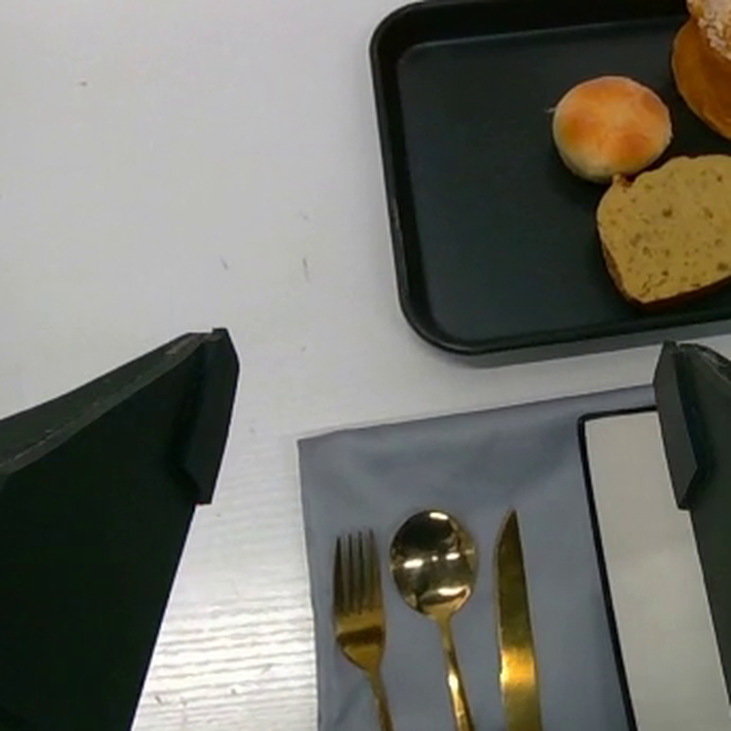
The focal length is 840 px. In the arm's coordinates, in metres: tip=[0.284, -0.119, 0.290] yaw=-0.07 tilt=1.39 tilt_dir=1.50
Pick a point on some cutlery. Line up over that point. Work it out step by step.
Cutlery: at (359, 602)
Where the gripper would land: (440, 584)
Gap right in the image ≈ -0.037 m
Gap up in the image ≈ -0.009 m
Image right, in the arm's axes = (cos(yaw), sin(yaw)) = (cos(-0.07), sin(-0.07)) = (0.998, -0.070)
Image up, in the arm's axes = (-sin(yaw), cos(yaw)) = (0.070, 0.998)
Move = gap right · image right + gap up · image up = -0.037 · (0.998, -0.070) + (-0.009) · (0.070, 0.998) = (-0.038, -0.006) m
Goal = tip + move = (0.284, -0.119) + (-0.038, -0.006) = (0.246, -0.125) m
Length of the move = √((-0.038)² + (-0.006)²) = 0.038 m
Lined up before the move (within 0.02 m)? 0.038 ≥ 0.02, so no
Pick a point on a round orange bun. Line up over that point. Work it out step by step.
Round orange bun: at (613, 126)
Where the gripper would land: (440, 584)
Gap right in the image ≈ 0.089 m
Gap up in the image ≈ 0.239 m
Image right, in the arm's axes = (cos(yaw), sin(yaw)) = (cos(-0.07), sin(-0.07)) = (0.998, -0.070)
Image up, in the arm's axes = (-sin(yaw), cos(yaw)) = (0.070, 0.998)
Move = gap right · image right + gap up · image up = 0.089 · (0.998, -0.070) + 0.239 · (0.070, 0.998) = (0.106, 0.232) m
Goal = tip + move = (0.284, -0.119) + (0.106, 0.232) = (0.390, 0.113) m
Length of the move = √(0.106² + 0.232²) = 0.255 m
Lined up before the move (within 0.02 m)? 0.255 ≥ 0.02, so no
